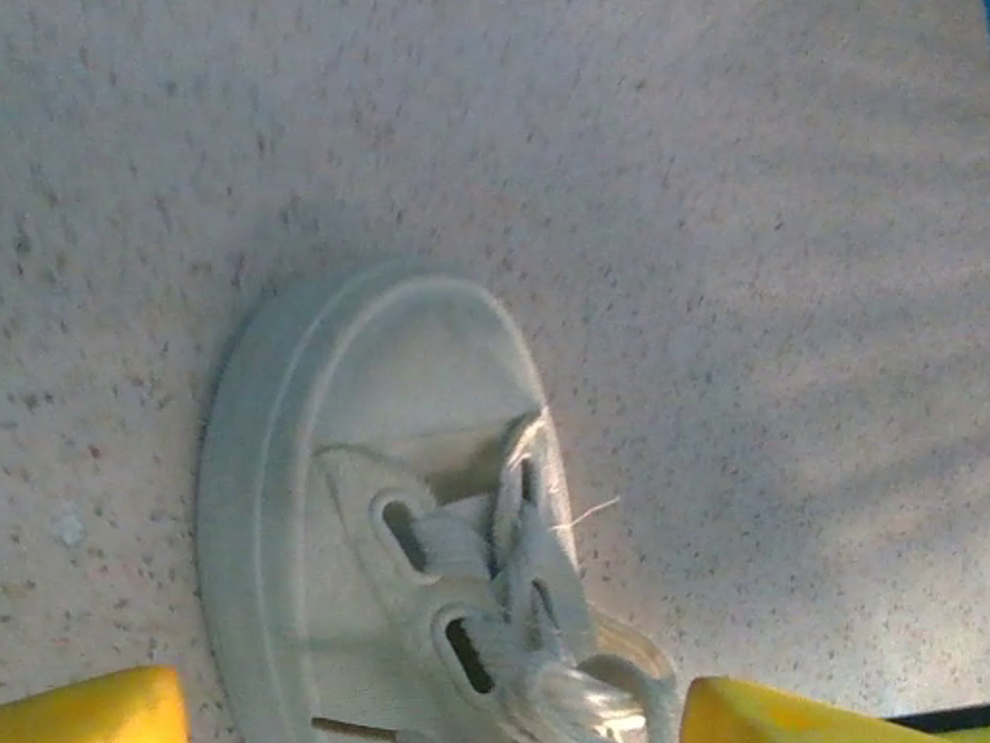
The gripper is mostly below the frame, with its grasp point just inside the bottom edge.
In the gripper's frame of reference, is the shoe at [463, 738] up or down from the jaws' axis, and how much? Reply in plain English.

In the gripper frame, the vertical correction needed to align with the shoe at [463, 738] is 0.064 m down.

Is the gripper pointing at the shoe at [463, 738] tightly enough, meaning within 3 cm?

No.

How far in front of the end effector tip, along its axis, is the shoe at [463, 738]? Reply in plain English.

Moving straight along its axis, the tool tip reaches the level of the shoe at [463, 738] after 0.052 m.

